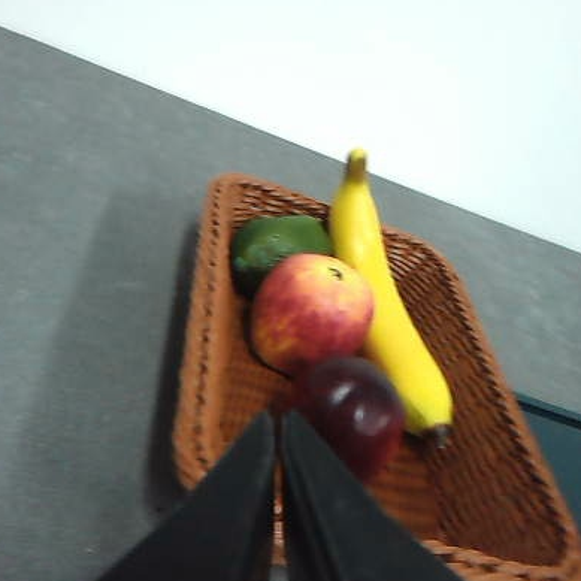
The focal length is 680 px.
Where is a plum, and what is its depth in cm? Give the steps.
Location: (357, 414)
Opposite edges: (314, 364), (393, 451)
Size in pixels = sqrt((393 - 314)^2 + (451 - 364)^2) = 118 px
Physical size ≈ 5.6 cm
Distance = focal length * physical size / size in pixels = 680 * 5.6 / 118 = 32.3 cm
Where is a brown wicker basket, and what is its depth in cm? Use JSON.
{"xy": [492, 501], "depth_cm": 35.1}
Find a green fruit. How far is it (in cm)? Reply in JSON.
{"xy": [278, 244], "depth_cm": 42.6}
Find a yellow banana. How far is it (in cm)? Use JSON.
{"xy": [387, 305], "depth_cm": 43.2}
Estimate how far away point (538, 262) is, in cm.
77.7
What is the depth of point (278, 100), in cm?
72.6
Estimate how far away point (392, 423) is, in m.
0.326
